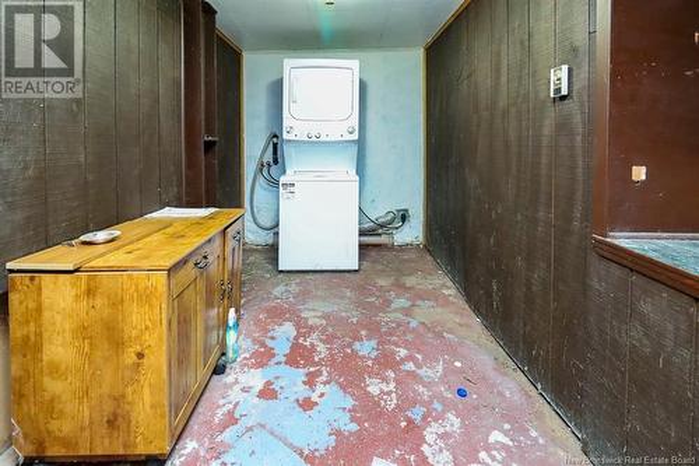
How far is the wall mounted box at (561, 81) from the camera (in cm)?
178.0
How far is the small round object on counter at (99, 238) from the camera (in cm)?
169.4
